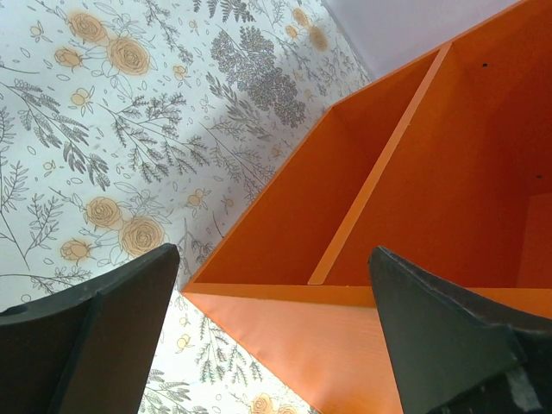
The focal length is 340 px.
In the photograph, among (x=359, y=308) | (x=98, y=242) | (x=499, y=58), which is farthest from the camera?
(x=499, y=58)

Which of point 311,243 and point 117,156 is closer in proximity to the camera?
point 117,156

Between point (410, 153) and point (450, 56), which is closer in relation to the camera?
point (410, 153)

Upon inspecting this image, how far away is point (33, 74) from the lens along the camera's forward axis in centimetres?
28.1

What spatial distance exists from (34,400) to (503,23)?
0.429 m

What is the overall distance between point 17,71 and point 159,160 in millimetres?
132

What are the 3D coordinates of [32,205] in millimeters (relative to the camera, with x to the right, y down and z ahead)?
(-198, -5, 267)

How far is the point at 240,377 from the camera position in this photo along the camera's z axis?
35.1 cm

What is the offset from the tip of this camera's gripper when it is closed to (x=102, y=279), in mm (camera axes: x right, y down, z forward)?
(-51, 2, -46)

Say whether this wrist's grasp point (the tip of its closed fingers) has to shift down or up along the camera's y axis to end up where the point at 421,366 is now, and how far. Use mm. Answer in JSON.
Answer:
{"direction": "down", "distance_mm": 25}

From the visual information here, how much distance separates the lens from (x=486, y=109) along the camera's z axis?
1.240ft

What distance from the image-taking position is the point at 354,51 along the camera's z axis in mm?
578

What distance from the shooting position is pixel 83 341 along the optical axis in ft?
0.269

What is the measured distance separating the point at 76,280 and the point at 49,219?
2.16 inches

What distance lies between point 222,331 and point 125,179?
18.0cm

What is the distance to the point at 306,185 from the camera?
0.431m

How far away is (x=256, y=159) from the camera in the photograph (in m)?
0.410

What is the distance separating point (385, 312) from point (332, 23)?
54.9 centimetres

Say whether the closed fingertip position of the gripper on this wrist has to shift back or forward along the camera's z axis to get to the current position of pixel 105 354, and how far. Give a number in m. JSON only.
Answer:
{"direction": "back", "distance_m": 0.058}

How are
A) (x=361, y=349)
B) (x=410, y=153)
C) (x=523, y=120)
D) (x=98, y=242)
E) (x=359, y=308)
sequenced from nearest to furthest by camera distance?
1. (x=359, y=308)
2. (x=361, y=349)
3. (x=410, y=153)
4. (x=98, y=242)
5. (x=523, y=120)

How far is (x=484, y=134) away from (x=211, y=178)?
0.306 metres

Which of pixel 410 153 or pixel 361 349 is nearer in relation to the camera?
pixel 361 349

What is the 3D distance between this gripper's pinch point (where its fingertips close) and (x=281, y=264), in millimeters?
240

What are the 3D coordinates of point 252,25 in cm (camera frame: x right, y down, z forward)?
(-3.5, -24.6, 44.0)

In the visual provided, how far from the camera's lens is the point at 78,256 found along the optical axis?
28.1 centimetres

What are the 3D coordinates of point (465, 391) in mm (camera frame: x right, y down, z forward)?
(40, 38, 71)

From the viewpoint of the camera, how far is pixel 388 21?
54.0cm
